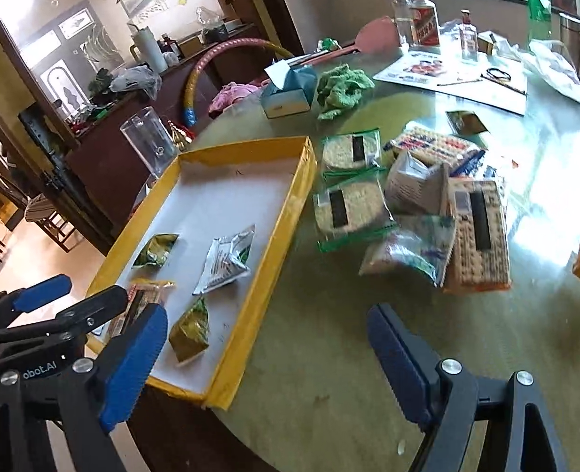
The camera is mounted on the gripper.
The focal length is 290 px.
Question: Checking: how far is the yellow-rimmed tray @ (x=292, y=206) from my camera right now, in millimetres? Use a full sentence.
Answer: In this image, the depth of the yellow-rimmed tray @ (x=292, y=206) is roughly 292 millimetres.

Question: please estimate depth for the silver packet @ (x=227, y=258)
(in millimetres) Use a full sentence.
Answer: The distance between the lens and the silver packet @ (x=227, y=258) is 301 millimetres.

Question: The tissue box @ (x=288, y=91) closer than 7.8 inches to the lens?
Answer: no

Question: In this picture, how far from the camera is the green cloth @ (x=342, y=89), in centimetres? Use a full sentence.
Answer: The green cloth @ (x=342, y=89) appears at a camera distance of 44.5 centimetres.

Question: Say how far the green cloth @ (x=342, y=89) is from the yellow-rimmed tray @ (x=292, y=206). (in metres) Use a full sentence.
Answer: The green cloth @ (x=342, y=89) and the yellow-rimmed tray @ (x=292, y=206) are 0.283 metres apart.

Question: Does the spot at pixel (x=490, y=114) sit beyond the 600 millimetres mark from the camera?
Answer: no

